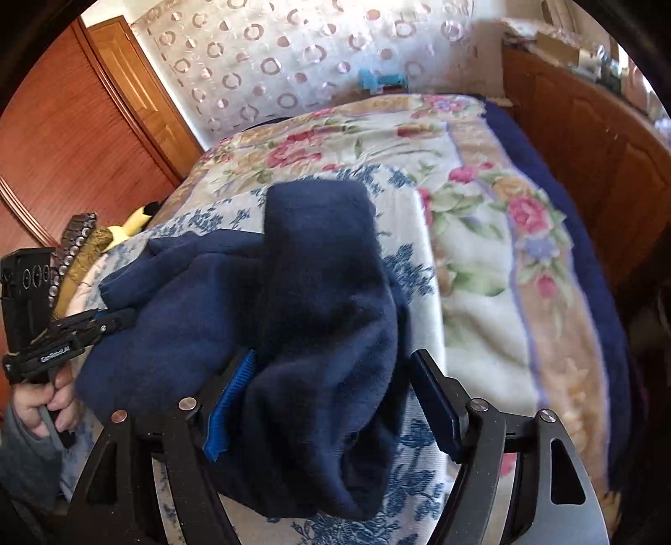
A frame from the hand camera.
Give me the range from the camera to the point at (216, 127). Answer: 162.5 cm.
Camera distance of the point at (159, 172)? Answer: 96.4 cm.
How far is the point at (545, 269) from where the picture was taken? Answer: 37.3 cm.
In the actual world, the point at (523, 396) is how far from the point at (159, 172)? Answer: 151.0 cm.
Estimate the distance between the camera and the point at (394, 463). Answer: 9.6 cm.
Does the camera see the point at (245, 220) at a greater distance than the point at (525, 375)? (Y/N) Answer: N.
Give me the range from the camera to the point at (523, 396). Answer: 28.5 cm.
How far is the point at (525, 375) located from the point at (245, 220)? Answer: 42.7 cm.
